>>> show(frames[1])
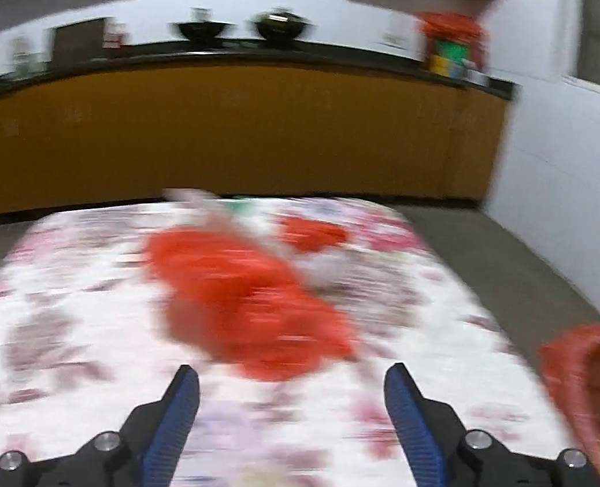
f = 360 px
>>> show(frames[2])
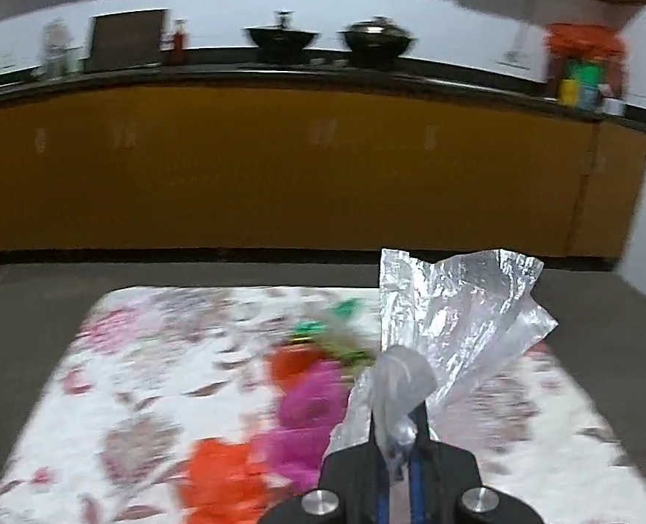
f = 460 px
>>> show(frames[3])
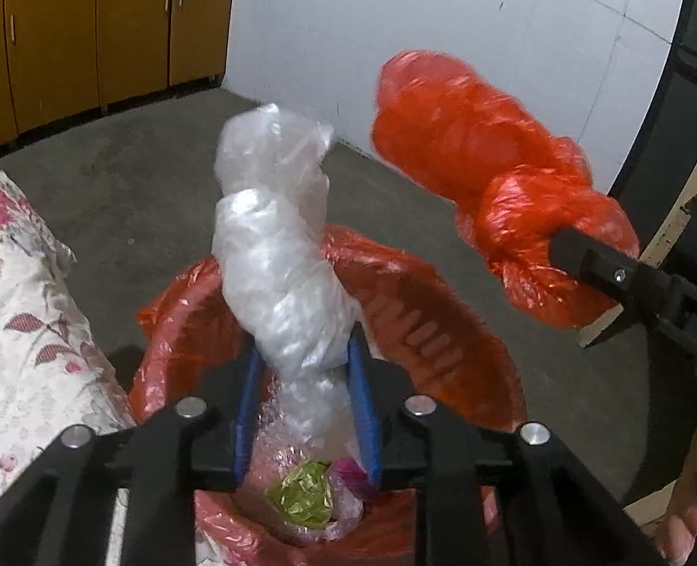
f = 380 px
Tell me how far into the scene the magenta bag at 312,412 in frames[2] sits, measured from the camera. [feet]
The depth is 0.9 feet.

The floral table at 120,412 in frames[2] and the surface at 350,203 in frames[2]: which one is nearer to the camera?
The floral table at 120,412 in frames[2] is the nearer one.

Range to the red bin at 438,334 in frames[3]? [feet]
I'd say 1.2 feet.

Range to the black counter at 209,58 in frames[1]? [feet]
4.5 feet or so.

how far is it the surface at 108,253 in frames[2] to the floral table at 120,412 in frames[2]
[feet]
Looks like 5.3 feet.

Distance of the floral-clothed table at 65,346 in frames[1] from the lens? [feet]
Roughly 0.8 feet.

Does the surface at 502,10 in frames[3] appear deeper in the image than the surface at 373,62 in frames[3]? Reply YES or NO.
NO

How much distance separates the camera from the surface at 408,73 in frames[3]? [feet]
0.4 feet from the camera.

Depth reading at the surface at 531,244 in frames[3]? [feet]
The camera is 0.4 feet from the surface at 531,244 in frames[3].

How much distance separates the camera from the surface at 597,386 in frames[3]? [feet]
Maybe 3.1 feet.

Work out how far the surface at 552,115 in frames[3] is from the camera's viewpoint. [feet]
The surface at 552,115 in frames[3] sits about 3.4 feet away.

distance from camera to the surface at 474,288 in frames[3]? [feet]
Roughly 3.7 feet from the viewpoint.

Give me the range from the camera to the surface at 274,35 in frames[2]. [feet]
About 5.4 feet from the camera.

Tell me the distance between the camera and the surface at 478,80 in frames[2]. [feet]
It's roughly 6.8 feet from the lens.

